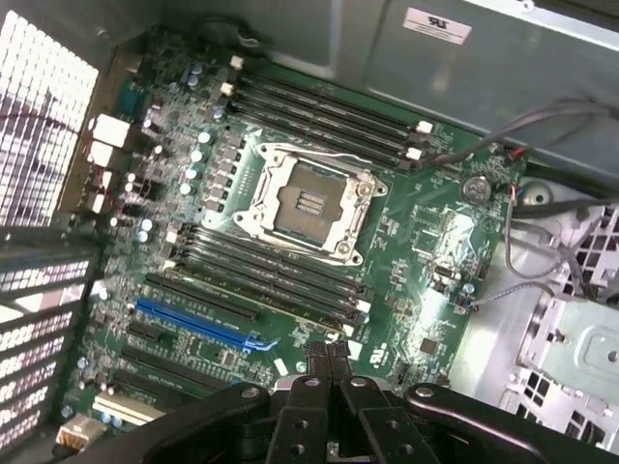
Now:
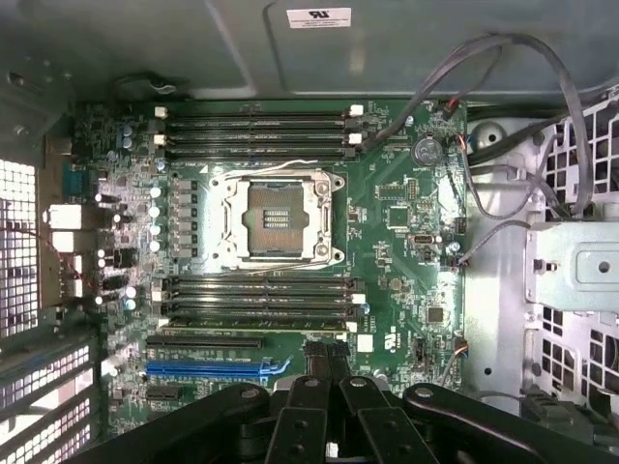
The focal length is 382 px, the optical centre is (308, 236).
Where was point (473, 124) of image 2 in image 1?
[526, 179]
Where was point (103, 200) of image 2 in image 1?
[150, 127]
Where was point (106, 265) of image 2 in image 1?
[132, 191]
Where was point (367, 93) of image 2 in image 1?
[435, 113]
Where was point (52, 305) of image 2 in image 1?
[69, 211]
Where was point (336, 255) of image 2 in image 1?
[354, 258]
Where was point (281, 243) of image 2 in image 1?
[307, 228]
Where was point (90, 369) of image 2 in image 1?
[81, 285]
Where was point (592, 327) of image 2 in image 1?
[576, 408]
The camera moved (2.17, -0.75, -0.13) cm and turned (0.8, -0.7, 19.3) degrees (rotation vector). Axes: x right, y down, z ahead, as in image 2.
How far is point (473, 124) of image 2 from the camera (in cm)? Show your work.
Same point in image 1: (526, 179)
Lens distortion: small
With the camera's turn undone = (526, 179) rotated by (-0.8, 0.7, -19.3) degrees = (501, 114)
Shift in x = 501 − 473 = 28 px
Pixels from centre = 501 − 308 = 193 px
Depth = (focal length × move right − pixels from centre × move ahead) / shift = (382 × 2.17 − 193 × (-0.13)) / 28 = (828.94 − (-25.09)) / 28 = 854.03 / 28 = 30.5 cm
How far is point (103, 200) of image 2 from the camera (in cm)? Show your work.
Same point in image 1: (150, 127)
Lens distortion: small
With the camera's turn undone = (150, 127) rotated by (-0.8, 0.7, -19.3) degrees = (130, 190)
Shift in x = 130 − 103 = 27 px
Pixels from centre = 130 − 308 = -178 px
Depth = (focal length × move right − pixels from centre × move ahead) / shift = (382 × 2.17 − (-178) × (-0.13)) / 27 = (828.94 − 23.14) / 27 = 805.8 / 27 = 29.8 cm
